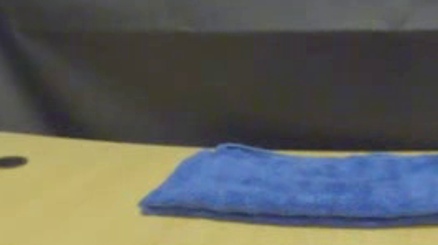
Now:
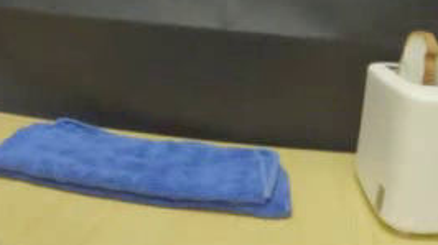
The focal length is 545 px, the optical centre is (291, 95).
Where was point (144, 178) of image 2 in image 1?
[353, 197]
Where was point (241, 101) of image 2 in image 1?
[421, 105]
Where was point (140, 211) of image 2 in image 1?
[358, 234]
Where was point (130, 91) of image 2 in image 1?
[296, 106]
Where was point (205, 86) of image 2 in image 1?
[380, 93]
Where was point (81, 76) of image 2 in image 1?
[237, 95]
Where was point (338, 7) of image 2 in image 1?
out of view
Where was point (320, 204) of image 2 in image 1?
out of view
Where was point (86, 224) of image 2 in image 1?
out of view
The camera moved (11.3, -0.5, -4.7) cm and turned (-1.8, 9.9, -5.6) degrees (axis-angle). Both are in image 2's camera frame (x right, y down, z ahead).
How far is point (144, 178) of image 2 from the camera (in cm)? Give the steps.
In image 1: (353, 197)
Lens distortion: too large to triangulate
Depth by eye ~ 54.1 cm
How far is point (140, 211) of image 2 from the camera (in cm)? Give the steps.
In image 1: (358, 234)
Lens distortion: too large to triangulate
Depth by eye ~ 50.9 cm
